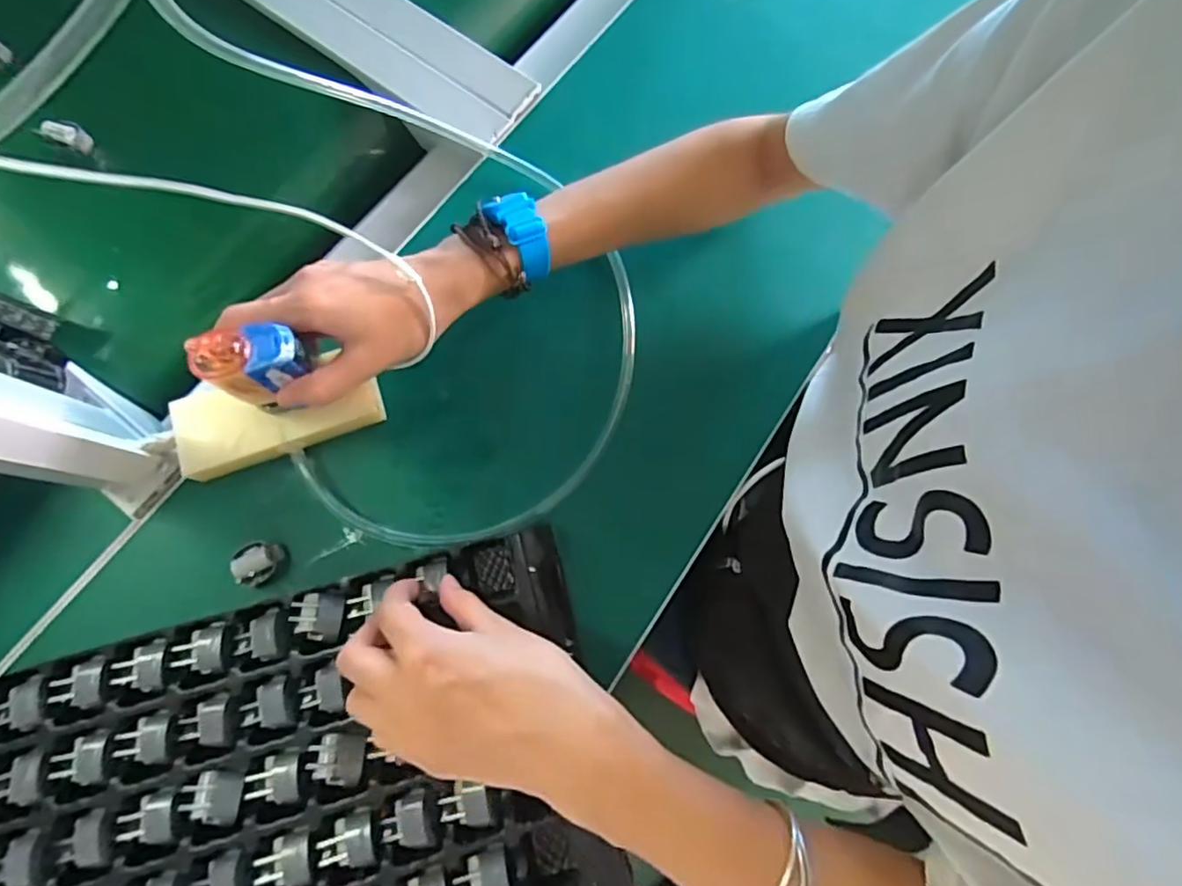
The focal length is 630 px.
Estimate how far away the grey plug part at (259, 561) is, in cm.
37.9
